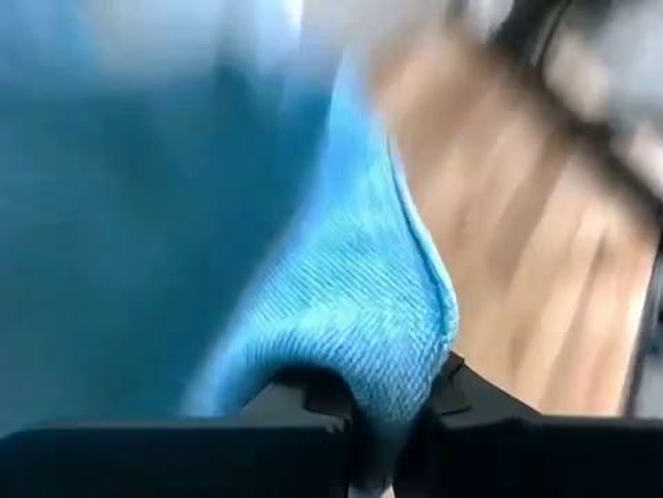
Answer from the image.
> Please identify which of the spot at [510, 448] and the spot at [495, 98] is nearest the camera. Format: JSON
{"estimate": "spot at [510, 448]"}
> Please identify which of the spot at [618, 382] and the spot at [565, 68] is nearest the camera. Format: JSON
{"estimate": "spot at [618, 382]"}
